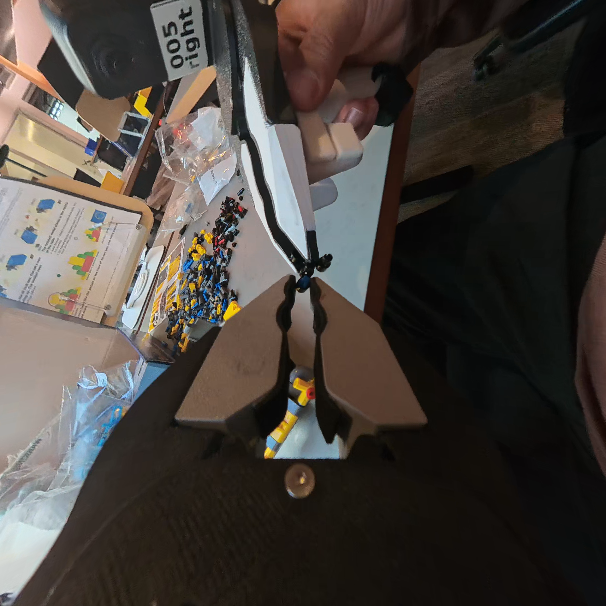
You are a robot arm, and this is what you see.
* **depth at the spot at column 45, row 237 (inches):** 20.9
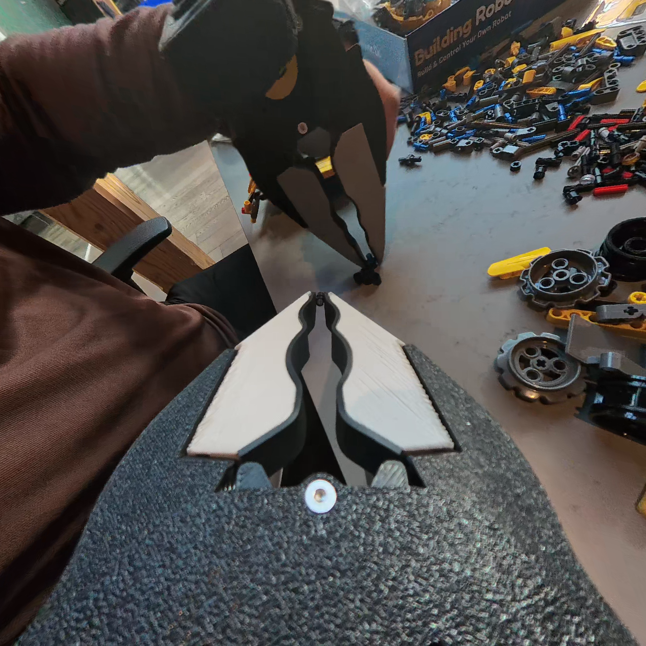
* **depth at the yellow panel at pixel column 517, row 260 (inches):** 7.2
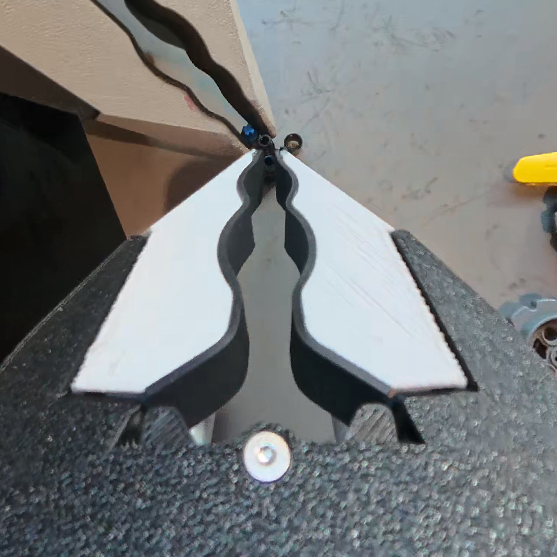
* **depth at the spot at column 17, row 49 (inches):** 3.7
